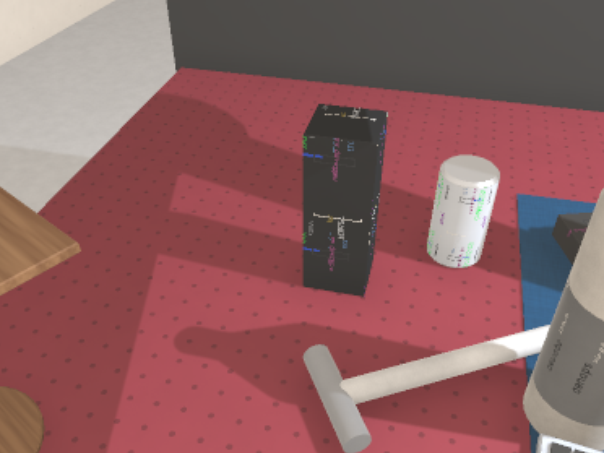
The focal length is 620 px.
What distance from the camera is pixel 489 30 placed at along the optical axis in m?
1.04

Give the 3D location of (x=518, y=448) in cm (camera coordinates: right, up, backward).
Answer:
(19.5, -20.0, -54.4)

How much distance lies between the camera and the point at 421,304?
0.69m

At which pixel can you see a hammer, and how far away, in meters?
(405, 379), 0.577 meters

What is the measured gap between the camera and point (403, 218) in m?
0.82

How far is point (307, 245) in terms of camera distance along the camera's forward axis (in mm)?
677

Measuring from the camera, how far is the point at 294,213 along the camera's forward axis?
2.735ft

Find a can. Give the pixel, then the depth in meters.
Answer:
(461, 210), 0.689 meters

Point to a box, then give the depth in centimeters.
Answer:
(341,197), 62.9 centimeters

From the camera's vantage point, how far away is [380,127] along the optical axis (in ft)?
1.99

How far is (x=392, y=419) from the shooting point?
0.57 metres

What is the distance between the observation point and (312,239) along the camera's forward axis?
0.67 meters
